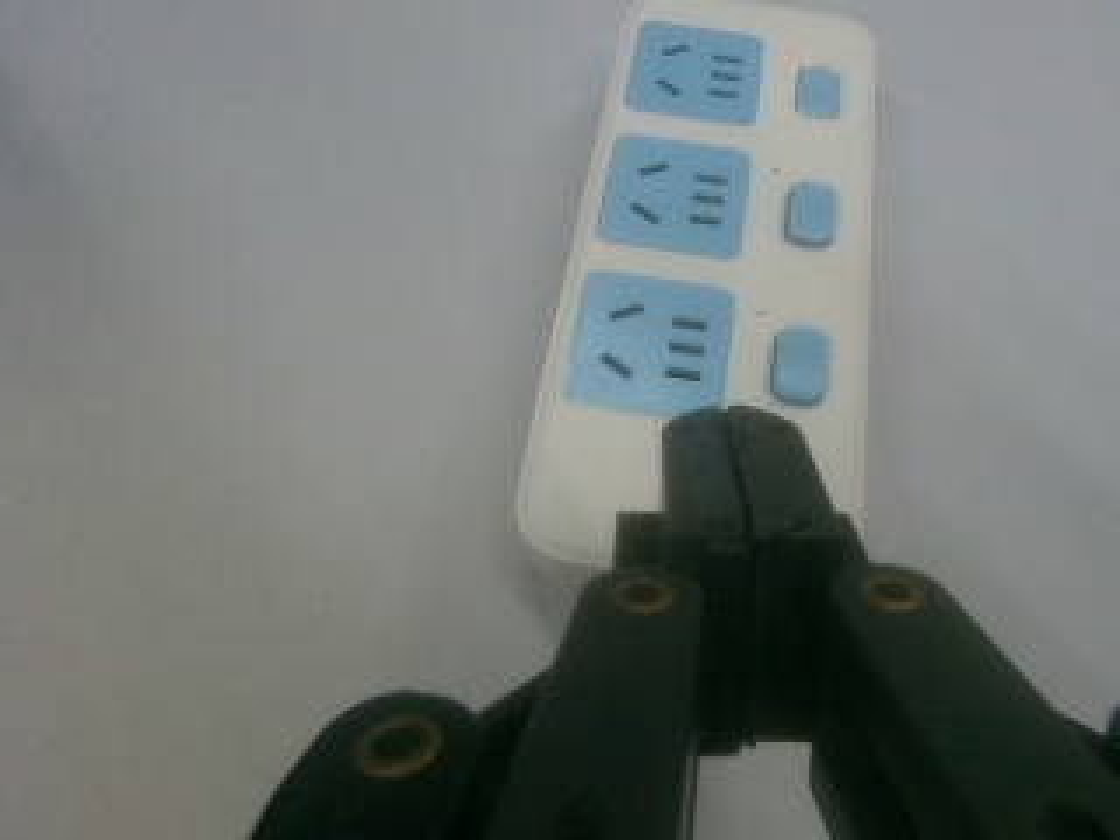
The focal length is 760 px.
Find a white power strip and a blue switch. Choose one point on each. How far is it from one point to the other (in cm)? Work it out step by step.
White power strip: pixel (712, 316), depth ≈ 17.3 cm
Blue switch: pixel (799, 348), depth ≈ 16.9 cm
Gap across the image ≈ 2.1 cm
Depth gap = 17.3 - 16.9 = 0.4 cm
Straight-line distance = sqrt(gap across the image^2 + depth gap^2) = sqrt(2.1^2 + 0.4^2) = 2.1 cm
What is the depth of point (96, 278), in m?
0.199
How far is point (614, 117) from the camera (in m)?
0.196
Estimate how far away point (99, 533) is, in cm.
17.4
